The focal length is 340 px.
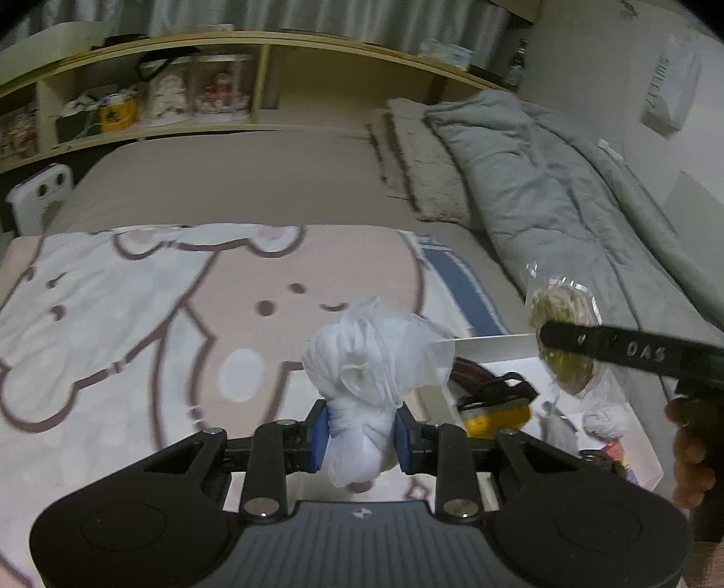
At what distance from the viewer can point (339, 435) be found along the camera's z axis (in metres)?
0.135

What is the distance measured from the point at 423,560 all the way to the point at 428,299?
0.430m

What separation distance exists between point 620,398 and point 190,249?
2.177 feet

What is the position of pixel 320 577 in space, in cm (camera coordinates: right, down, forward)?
(-0.7, 3.9, 4.3)

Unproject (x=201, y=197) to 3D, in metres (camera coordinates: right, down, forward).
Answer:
(-0.299, -0.249, 0.542)

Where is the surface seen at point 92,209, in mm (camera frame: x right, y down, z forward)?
(-509, -231, 456)

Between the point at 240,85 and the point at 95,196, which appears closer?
the point at 95,196

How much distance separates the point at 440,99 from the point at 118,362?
1.322 meters

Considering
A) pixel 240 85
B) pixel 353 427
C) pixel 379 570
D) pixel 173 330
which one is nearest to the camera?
pixel 379 570

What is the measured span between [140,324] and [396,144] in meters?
0.750

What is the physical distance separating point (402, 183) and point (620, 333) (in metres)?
0.708

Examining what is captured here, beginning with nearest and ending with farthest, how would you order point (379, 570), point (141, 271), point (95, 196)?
1. point (379, 570)
2. point (141, 271)
3. point (95, 196)

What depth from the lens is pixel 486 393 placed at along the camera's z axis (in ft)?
1.011

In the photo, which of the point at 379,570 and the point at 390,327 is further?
the point at 390,327

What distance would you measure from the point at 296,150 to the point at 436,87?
0.694 meters

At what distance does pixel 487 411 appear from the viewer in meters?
0.302

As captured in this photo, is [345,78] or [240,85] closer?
[240,85]

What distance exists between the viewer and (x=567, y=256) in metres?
0.516

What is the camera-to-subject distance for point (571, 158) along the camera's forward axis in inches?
24.63

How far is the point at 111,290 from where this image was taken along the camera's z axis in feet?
1.129

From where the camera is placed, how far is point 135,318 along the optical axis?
13.08 inches

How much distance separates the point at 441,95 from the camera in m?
1.041

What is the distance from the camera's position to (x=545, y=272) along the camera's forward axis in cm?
52.2
